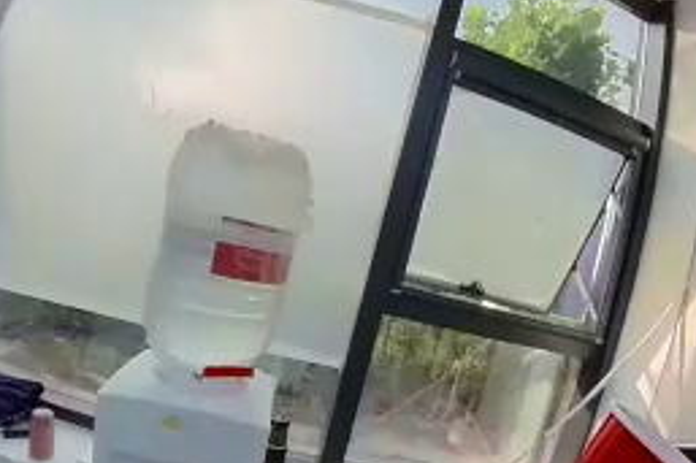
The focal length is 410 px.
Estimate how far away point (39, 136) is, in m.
1.099
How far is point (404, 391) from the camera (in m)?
1.457
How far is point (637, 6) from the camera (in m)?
1.454
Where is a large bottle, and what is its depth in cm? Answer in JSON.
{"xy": [234, 188], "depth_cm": 63.9}
